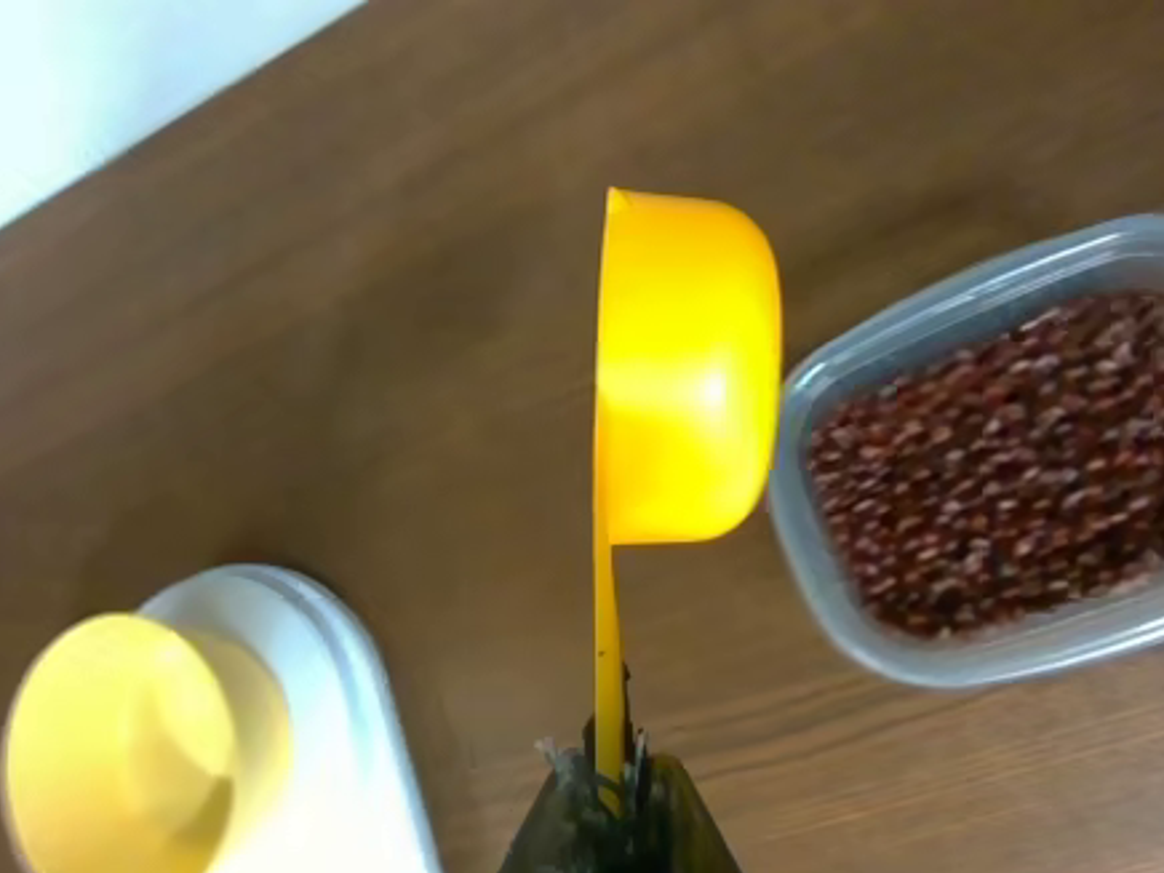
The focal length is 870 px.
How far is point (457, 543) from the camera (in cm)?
39.7
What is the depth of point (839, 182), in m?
0.362
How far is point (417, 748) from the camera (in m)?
0.391
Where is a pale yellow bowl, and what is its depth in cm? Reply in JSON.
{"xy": [145, 748], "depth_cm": 38.8}
